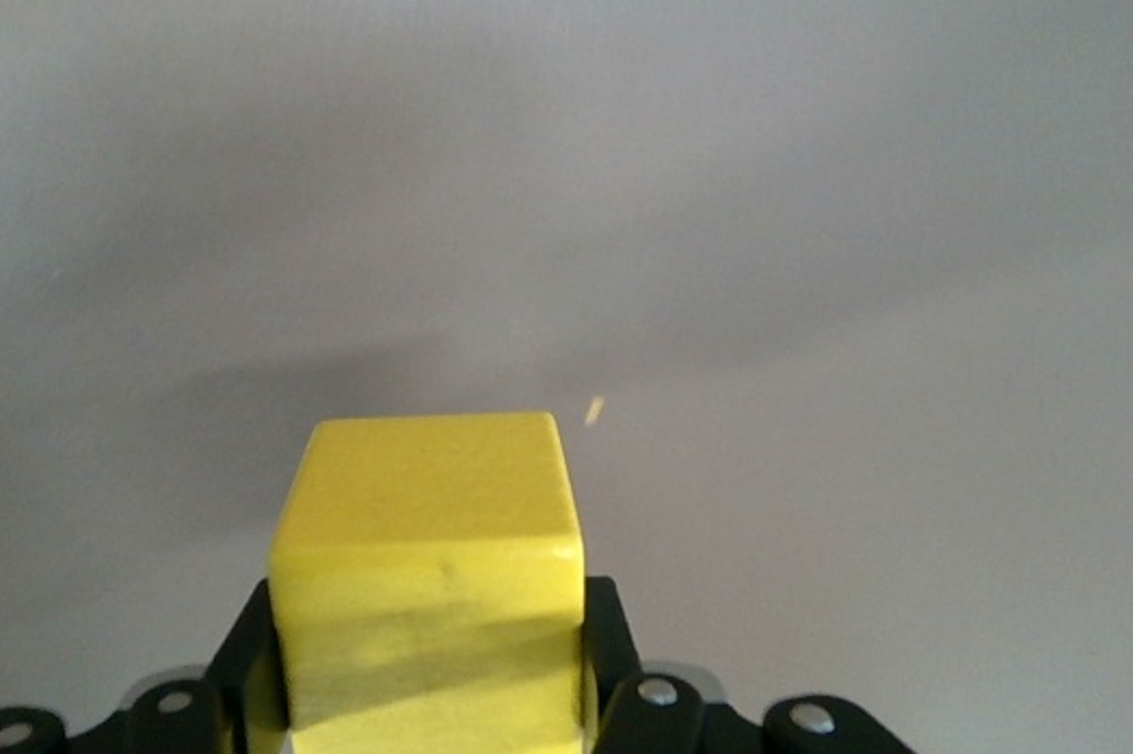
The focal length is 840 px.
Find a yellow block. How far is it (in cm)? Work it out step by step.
Pixel: (427, 556)
Opposite edges: (272, 607), (581, 595)
Size in pixels = √((581 − 272)² + (607 − 595)²) = 309 px
Actual size ≈ 4.8 cm
Distance = focal length × actual size / size in pixels = 840 × 4.8 / 309 = 13.0 cm
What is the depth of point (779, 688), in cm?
33.3
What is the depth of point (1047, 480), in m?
0.308
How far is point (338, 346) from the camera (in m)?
0.264
